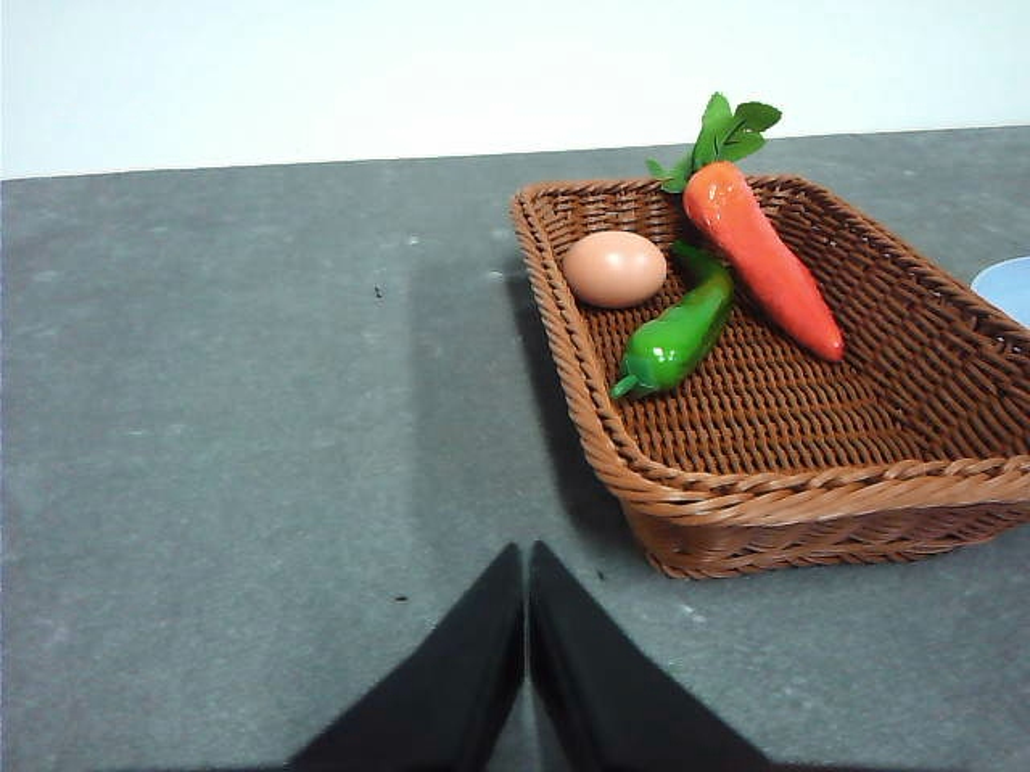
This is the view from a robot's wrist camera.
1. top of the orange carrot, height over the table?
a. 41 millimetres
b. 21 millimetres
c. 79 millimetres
c
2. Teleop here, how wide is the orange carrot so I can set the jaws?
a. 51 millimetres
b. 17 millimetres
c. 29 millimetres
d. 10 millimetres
c
